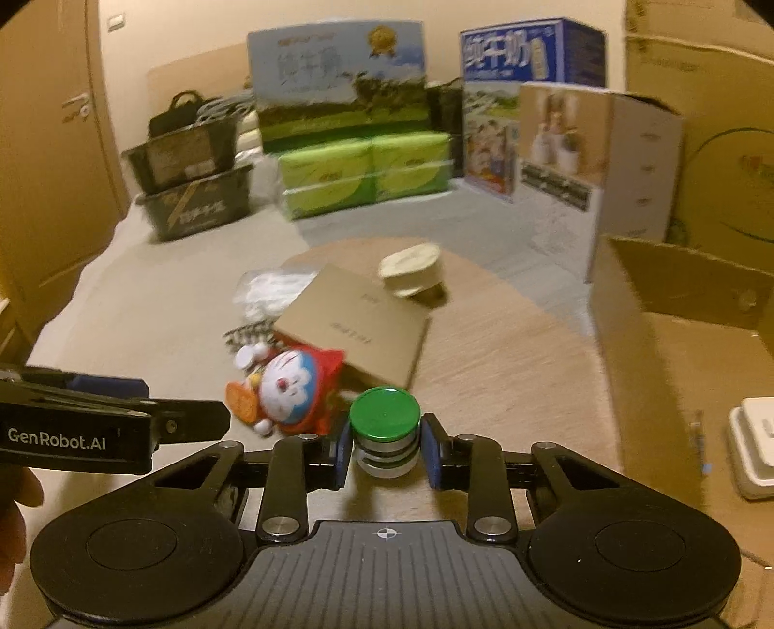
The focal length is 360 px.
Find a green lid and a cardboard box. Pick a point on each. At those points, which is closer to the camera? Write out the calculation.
Green lid: pixel (382, 413), depth: about 12.9 cm
Cardboard box: pixel (598, 154), depth: about 23.5 cm
Depths: 12.9 < 23.5
Answer: green lid
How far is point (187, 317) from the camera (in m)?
0.299
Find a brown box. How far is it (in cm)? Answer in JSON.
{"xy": [683, 321], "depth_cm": 23.9}
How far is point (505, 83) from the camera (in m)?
0.388
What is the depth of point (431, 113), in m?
0.531
